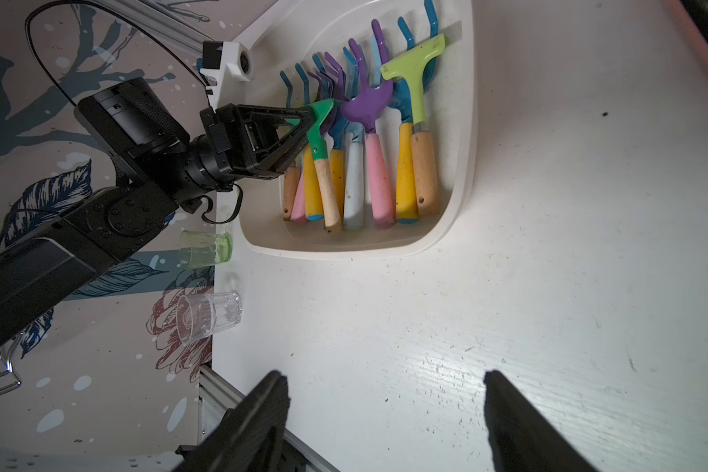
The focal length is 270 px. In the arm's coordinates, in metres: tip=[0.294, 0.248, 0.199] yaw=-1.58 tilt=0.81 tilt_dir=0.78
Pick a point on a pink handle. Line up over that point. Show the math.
Pink handle: at (381, 196)
Spot straight below the gripper: (506, 303)
Offset right in the picture ≈ -0.122 m
Offset up in the picture ≈ 0.101 m
Picture right, in the arm's axes = (cos(yaw), sin(yaw)) = (cos(-1.58), sin(-1.58)) = (-0.009, -1.000)
Picture up, in the arm's axes = (-sin(yaw), cos(yaw)) = (1.000, -0.009)
Move = offset right · picture right + offset up · picture up = -0.122 · (-0.009, -1.000) + 0.101 · (1.000, -0.009) = (0.102, 0.121) m
New position = tip + move = (0.294, 0.248) + (0.102, 0.121) = (0.396, 0.369) m
Distance to move = √(0.102² + 0.121²) = 0.158 m
Already lined up (within 0.02 m)? 0.158 ≥ 0.02, so no
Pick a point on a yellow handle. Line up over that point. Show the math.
Yellow handle: at (408, 216)
Spot straight below the gripper: (506, 303)
Offset right in the picture ≈ -0.090 m
Offset up in the picture ≈ 0.078 m
Picture right, in the arm's axes = (cos(yaw), sin(yaw)) = (cos(-1.58), sin(-1.58)) = (-0.009, -1.000)
Picture up, in the arm's axes = (-sin(yaw), cos(yaw)) = (1.000, -0.009)
Move = offset right · picture right + offset up · picture up = -0.090 · (-0.009, -1.000) + 0.078 · (1.000, -0.009) = (0.079, 0.089) m
New position = tip + move = (0.294, 0.248) + (0.079, 0.089) = (0.373, 0.337) m
Distance to move = √(0.079² + 0.089²) = 0.119 m
Already lined up (within 0.02 m)? 0.119 ≥ 0.02, so no
